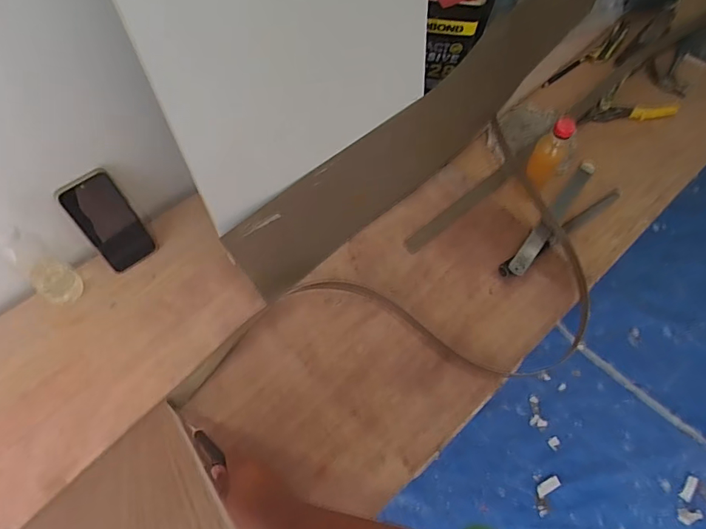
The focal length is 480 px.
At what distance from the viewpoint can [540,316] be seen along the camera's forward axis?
2.578 feet

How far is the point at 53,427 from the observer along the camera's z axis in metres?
0.67

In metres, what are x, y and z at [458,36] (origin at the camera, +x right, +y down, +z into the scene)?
(0.183, -0.399, 0.844)

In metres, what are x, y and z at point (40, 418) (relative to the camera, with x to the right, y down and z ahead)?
(-0.437, 0.216, 0.676)

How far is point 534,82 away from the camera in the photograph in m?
1.03

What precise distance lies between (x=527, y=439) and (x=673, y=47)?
1.01 meters

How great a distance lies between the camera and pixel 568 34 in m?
1.08

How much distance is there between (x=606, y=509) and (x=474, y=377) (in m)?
0.77

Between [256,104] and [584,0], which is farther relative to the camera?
[584,0]

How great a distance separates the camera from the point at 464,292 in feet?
2.62

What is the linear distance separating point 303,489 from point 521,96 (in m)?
0.86

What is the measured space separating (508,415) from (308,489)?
789mm

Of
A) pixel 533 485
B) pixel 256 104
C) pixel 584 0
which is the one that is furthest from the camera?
pixel 533 485

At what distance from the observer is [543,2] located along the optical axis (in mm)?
1067

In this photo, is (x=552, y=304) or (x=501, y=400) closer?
(x=552, y=304)

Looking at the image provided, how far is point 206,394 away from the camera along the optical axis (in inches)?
27.98

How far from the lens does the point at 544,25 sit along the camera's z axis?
1064 mm

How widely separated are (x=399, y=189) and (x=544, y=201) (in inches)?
10.20

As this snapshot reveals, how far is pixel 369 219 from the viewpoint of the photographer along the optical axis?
84.2 cm

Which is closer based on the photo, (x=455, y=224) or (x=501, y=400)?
(x=455, y=224)

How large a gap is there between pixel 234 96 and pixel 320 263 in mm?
299

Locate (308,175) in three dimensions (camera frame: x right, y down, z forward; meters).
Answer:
(-0.070, -0.142, 0.767)

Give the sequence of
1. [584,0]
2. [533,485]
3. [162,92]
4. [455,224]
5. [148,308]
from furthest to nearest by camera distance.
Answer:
[533,485]
[584,0]
[455,224]
[148,308]
[162,92]
